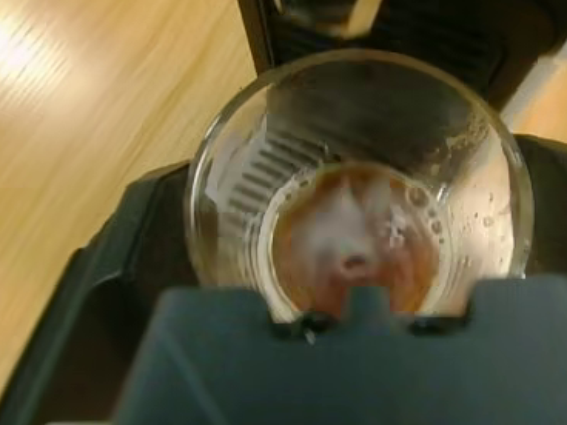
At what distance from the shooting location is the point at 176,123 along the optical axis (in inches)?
8.89

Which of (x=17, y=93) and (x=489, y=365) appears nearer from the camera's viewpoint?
(x=489, y=365)

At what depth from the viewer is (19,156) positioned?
225 millimetres

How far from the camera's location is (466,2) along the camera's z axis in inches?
3.71

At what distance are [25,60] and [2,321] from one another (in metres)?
0.13

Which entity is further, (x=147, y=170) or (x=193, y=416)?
(x=147, y=170)

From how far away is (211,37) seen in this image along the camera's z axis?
0.791ft

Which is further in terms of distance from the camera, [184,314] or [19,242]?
[19,242]

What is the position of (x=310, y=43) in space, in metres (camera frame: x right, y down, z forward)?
(0.008, -0.050, 0.134)

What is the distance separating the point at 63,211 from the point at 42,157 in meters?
0.03

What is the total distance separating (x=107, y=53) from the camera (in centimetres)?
24.1

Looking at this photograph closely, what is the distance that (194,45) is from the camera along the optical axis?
0.24 metres

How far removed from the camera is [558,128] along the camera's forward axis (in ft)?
0.69

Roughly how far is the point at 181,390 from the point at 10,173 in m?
0.21

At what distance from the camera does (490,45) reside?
10.2 centimetres

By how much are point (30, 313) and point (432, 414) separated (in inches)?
7.72

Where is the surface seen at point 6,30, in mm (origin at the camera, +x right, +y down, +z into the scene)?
(-139, -93, 249)
